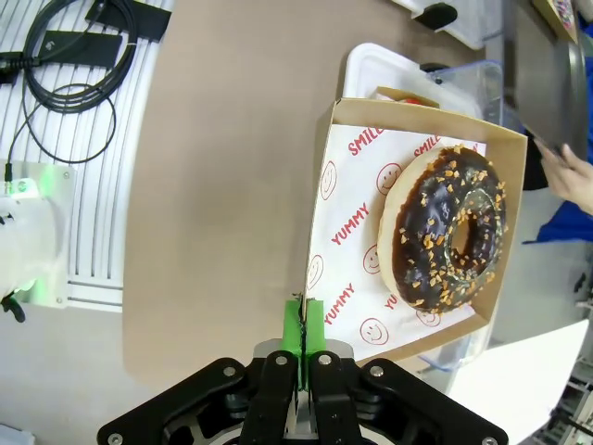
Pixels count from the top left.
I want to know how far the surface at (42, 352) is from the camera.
38.6 in
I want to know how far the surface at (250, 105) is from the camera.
16.3 in
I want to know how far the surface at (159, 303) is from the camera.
16.0 in
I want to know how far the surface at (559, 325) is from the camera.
113.7 in
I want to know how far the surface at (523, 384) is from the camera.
34.6 in
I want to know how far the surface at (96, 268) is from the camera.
19.5 in
